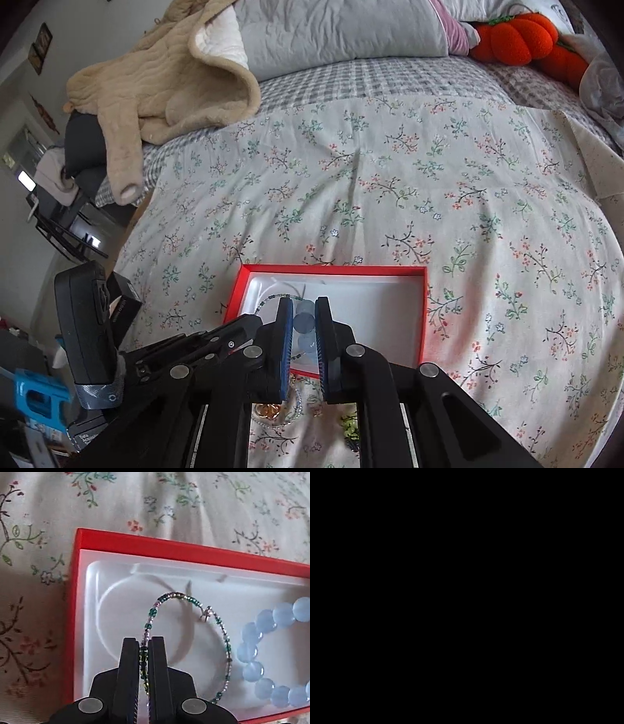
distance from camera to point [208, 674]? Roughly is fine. 15 centimeters.
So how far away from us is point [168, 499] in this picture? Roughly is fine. 23 centimeters.
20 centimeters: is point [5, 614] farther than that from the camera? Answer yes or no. No.
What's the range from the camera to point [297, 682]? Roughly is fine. 16 centimeters.
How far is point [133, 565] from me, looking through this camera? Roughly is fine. 15 centimeters.
